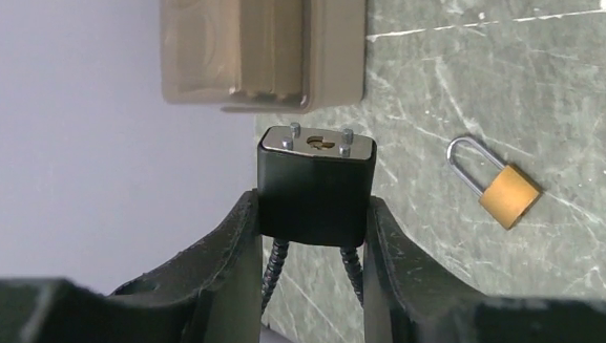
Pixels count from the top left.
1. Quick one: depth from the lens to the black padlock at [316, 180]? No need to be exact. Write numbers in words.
thirteen centimetres
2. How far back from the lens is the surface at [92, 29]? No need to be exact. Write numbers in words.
sixty-six centimetres
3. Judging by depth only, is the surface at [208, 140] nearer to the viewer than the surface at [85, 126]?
no
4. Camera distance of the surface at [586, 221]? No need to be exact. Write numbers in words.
forty-two centimetres
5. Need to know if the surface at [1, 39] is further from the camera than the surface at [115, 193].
no
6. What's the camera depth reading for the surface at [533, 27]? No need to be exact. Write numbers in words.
forty-four centimetres
